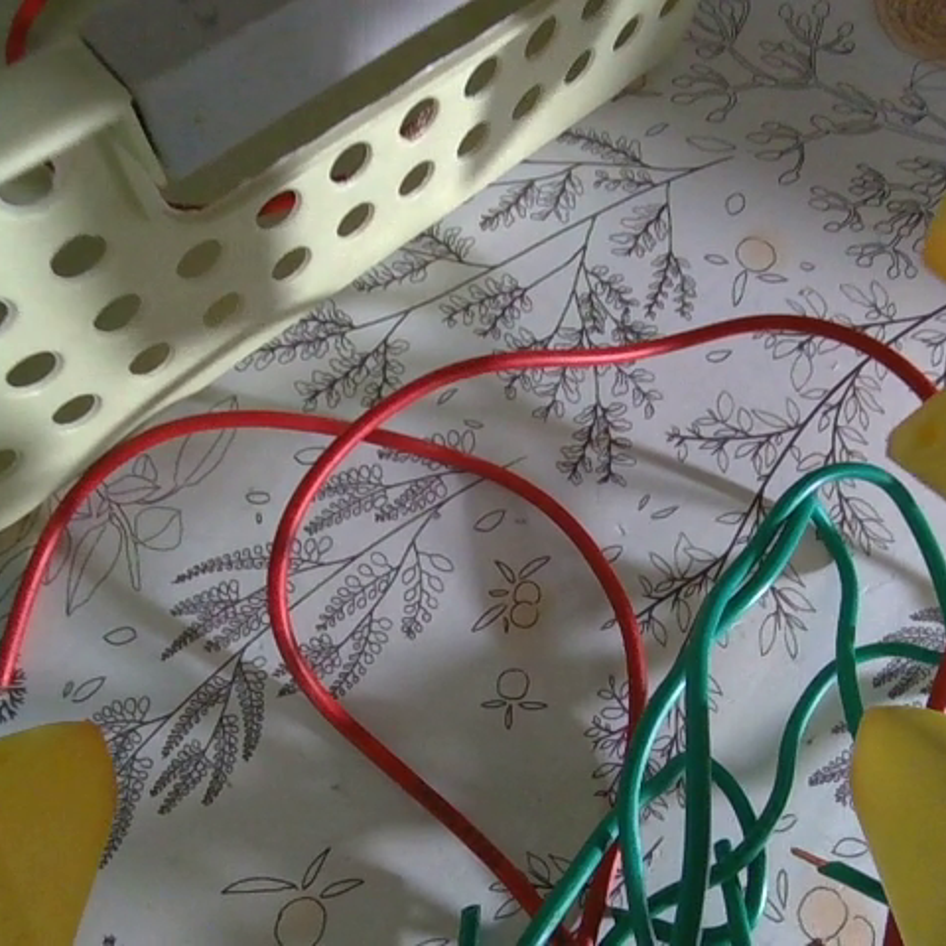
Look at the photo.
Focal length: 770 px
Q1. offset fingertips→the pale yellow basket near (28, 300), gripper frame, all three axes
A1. Left by 5.9 cm, up by 4.9 cm, forward by 2.9 cm

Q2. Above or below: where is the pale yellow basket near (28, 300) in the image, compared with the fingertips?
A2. Above

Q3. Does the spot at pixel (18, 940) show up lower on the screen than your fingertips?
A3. Yes

